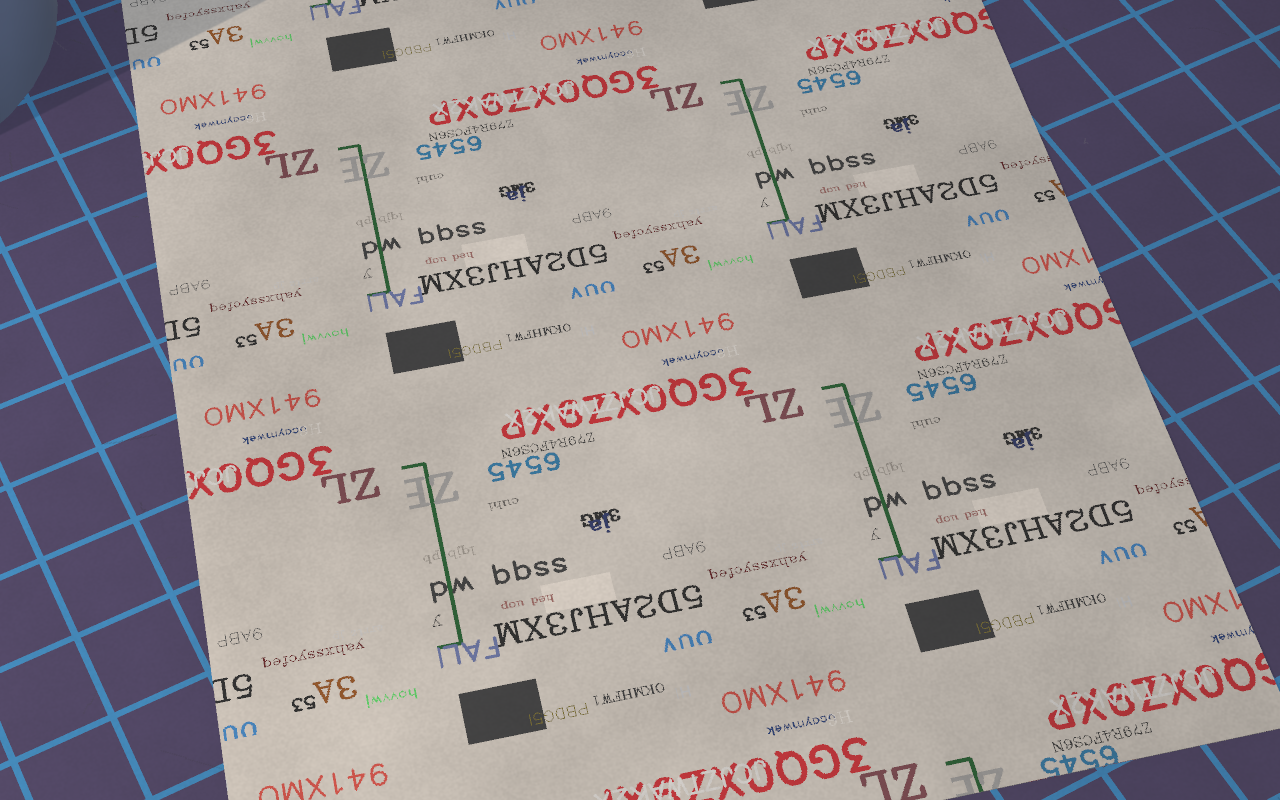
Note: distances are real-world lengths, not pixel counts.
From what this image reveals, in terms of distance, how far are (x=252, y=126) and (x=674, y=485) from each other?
14.5cm

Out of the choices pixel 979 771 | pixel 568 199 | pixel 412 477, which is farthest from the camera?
pixel 568 199

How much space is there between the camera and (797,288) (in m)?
0.535

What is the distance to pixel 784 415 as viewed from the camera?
51.4 centimetres

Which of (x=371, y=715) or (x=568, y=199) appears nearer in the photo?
(x=371, y=715)

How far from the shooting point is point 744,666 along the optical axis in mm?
478

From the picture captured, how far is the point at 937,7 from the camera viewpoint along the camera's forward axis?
586 millimetres

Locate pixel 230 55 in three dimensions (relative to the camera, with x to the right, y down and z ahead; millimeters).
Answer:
(-101, -85, 579)

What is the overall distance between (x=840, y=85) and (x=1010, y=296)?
74 mm

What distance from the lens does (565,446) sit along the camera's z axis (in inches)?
20.09

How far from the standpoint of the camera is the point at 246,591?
49.0cm

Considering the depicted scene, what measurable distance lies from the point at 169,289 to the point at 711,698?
161mm

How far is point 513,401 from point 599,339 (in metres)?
0.025

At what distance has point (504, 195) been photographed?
55.2cm

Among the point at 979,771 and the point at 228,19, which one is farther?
the point at 228,19

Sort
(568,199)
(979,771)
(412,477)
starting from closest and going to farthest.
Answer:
(979,771) → (412,477) → (568,199)

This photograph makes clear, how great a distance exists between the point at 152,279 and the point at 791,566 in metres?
0.163

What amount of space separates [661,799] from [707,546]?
5.9 centimetres

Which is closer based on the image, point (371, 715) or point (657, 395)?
point (371, 715)

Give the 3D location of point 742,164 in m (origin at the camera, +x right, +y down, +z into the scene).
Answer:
(0.024, -0.056, 0.556)

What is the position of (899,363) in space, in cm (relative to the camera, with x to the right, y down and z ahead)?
(5.8, -0.8, 52.2)

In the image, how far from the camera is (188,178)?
1.823ft

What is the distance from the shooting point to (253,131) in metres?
0.564
